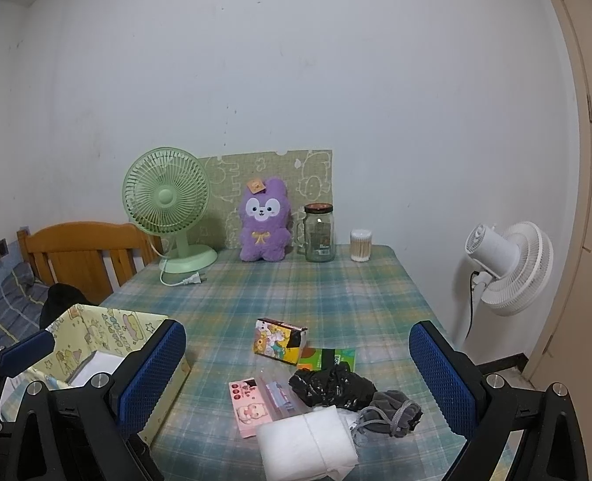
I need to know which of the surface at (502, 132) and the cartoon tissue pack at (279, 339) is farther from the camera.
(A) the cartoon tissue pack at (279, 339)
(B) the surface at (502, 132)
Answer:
B
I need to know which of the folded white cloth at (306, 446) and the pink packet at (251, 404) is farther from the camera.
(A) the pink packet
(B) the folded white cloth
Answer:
A
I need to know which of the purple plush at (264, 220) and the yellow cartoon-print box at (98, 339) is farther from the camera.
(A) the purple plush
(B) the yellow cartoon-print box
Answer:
A
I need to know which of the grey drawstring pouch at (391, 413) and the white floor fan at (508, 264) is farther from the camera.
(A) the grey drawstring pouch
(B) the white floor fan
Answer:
B
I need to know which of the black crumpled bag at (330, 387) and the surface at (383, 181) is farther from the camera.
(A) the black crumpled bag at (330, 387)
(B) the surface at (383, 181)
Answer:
B
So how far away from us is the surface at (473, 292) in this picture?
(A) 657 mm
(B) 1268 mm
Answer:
A
